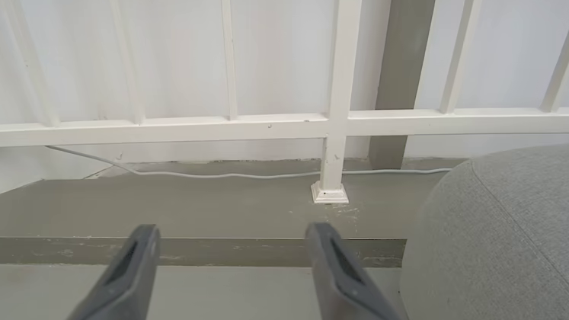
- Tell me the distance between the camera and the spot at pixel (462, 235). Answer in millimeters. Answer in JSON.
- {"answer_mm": 413}
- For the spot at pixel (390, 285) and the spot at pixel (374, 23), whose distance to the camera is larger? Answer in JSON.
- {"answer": "spot at pixel (374, 23)"}
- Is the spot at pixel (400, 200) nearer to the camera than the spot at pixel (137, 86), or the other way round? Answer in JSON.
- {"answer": "spot at pixel (137, 86)"}
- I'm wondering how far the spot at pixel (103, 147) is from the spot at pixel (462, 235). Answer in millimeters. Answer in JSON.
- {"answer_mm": 862}
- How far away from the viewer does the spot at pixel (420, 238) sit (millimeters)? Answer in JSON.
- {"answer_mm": 506}
